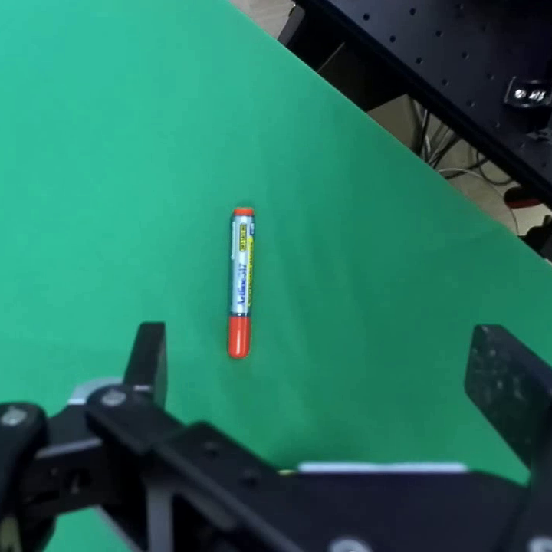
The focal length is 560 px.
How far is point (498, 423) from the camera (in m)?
0.144
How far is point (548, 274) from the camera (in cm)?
51.9
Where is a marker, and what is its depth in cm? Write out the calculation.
Location: (241, 251)
Edges: (239, 357), (243, 208)
Apparent size = sqrt((243 - 239)^2 + (357 - 208)^2) = 149 px
True size: about 12.8 cm
Depth = focal length * true size / apparent size = 560 * 12.8 / 149 = 48.1 cm
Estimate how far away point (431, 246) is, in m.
0.506
